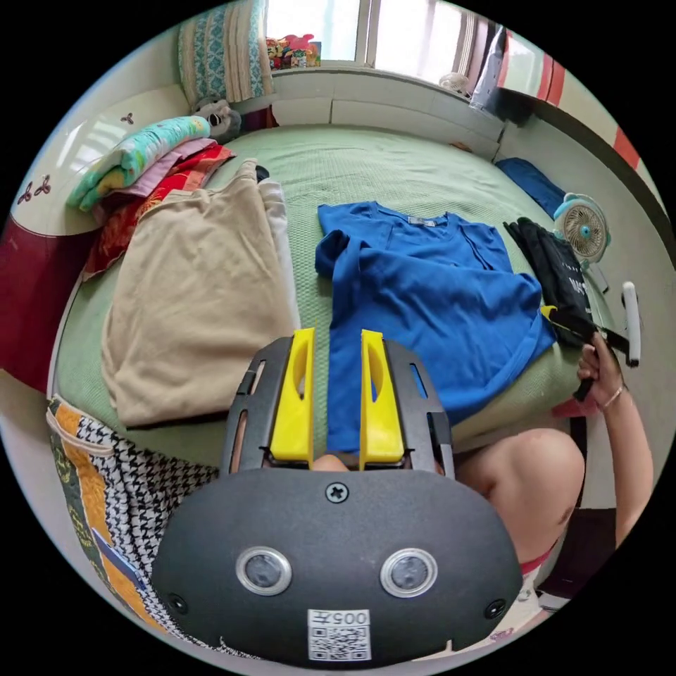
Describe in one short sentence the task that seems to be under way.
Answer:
Someone seems to be folding clothes on a bed using hand-held grippers.
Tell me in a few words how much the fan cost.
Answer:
Can't tell from the photo.
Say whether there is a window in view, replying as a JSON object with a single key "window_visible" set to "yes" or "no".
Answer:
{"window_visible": "yes"}
Depth to the spot at pixel (398,303), please.
Answer:
~29.6 cm
